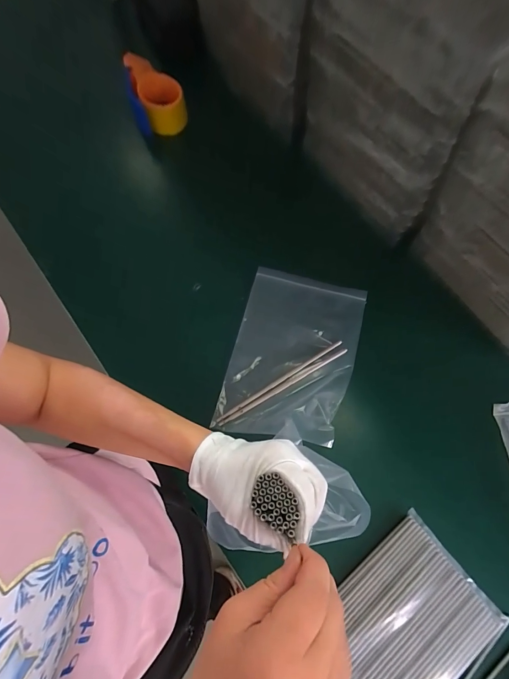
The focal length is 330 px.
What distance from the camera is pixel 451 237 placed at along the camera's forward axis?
51.4cm

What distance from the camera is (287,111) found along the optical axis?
64.2cm

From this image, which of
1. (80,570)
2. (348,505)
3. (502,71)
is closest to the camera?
(80,570)

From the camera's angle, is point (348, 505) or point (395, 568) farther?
point (395, 568)

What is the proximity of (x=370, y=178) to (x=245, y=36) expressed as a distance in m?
0.286

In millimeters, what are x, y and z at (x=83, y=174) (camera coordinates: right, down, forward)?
(-358, -339, 819)

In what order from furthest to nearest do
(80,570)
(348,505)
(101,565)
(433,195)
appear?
(433,195)
(348,505)
(101,565)
(80,570)

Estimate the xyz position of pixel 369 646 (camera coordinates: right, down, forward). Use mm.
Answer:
(152, 406, 360)

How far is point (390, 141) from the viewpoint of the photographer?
50.9 cm

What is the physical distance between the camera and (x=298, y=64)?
21.58 inches

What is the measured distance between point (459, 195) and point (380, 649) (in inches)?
24.61

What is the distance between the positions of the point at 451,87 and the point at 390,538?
22.42 inches

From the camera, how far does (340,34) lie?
471mm

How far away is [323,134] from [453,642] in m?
0.804

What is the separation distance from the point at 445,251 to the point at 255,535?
52.4 centimetres

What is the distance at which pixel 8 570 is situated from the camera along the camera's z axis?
162 mm

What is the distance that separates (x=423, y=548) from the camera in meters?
0.401

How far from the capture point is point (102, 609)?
252mm

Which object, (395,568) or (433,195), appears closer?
(395,568)

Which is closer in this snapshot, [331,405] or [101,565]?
[101,565]

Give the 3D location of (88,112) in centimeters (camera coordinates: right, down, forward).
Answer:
(-32.3, -44.0, 78.1)

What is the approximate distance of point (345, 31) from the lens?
1.506ft

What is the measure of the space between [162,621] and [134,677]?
49mm
